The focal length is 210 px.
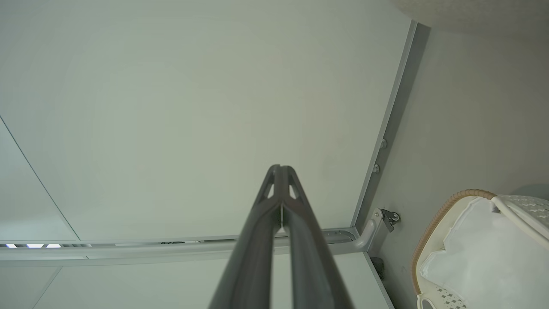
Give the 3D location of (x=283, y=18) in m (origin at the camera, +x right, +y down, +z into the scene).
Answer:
(0.023, -0.344, 0.523)

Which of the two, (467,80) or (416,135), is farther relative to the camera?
(416,135)

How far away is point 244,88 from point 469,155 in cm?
58.6

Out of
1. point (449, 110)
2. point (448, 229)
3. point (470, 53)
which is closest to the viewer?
point (448, 229)

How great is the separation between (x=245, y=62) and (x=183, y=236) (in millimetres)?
711

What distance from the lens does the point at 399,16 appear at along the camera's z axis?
0.534 m

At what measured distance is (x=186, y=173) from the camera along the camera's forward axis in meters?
0.706

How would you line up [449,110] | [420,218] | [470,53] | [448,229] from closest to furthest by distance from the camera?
[448,229] < [470,53] < [449,110] < [420,218]

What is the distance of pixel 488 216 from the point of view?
13.82 inches

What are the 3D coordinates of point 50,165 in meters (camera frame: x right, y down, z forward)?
(-0.698, 0.033, 0.623)

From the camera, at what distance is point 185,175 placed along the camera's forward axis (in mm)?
710

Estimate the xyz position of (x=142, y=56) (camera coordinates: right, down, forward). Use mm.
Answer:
(-334, -248, 518)

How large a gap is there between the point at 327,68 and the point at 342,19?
0.123 m

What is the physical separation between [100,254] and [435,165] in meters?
1.124

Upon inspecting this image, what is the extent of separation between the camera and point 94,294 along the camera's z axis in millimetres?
630

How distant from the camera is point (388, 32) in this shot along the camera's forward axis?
55.4 cm

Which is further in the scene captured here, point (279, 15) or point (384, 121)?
point (384, 121)

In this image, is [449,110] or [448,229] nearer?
[448,229]

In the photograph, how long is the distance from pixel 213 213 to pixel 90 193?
41.9 centimetres

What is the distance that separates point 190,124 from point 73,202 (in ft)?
1.707

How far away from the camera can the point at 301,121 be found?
669 millimetres

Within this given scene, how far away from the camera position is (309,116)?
2.172 feet

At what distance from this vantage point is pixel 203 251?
0.801 m
